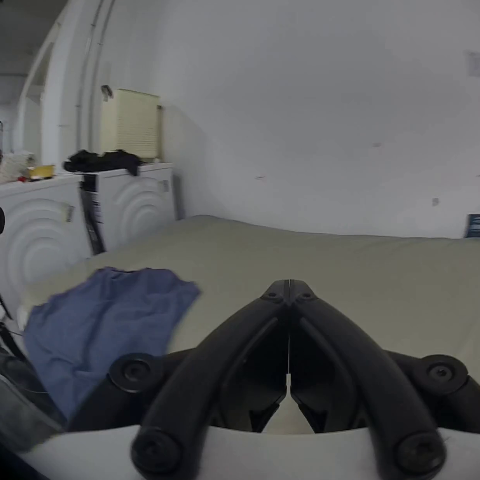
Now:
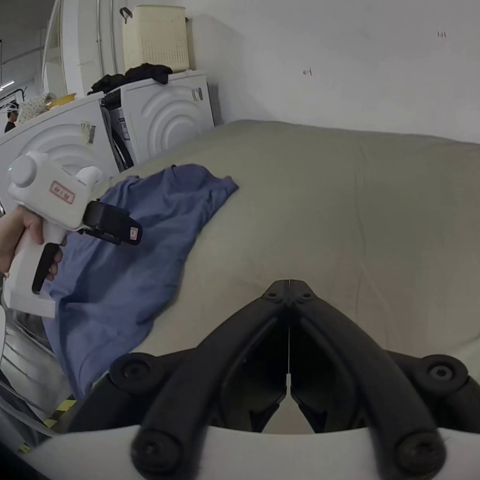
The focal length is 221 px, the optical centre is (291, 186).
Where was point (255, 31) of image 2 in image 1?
[218, 133]
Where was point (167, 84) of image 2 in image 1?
[138, 176]
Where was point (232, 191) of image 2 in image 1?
[196, 295]
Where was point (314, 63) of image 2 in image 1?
[266, 169]
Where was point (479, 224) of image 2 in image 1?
[385, 318]
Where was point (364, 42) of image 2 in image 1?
[310, 152]
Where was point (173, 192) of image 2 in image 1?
[150, 293]
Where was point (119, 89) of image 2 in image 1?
[95, 174]
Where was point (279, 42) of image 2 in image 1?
[238, 147]
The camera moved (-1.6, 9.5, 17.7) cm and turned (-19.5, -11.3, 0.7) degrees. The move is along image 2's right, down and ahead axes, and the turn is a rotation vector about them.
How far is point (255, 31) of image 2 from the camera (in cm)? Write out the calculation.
Same point in image 1: (218, 133)
Lens distortion: too large to triangulate
Estimated depth: about 101.4 cm
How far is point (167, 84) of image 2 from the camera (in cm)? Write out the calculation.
Same point in image 1: (138, 176)
Lens distortion: too large to triangulate
Estimated depth: about 91.7 cm
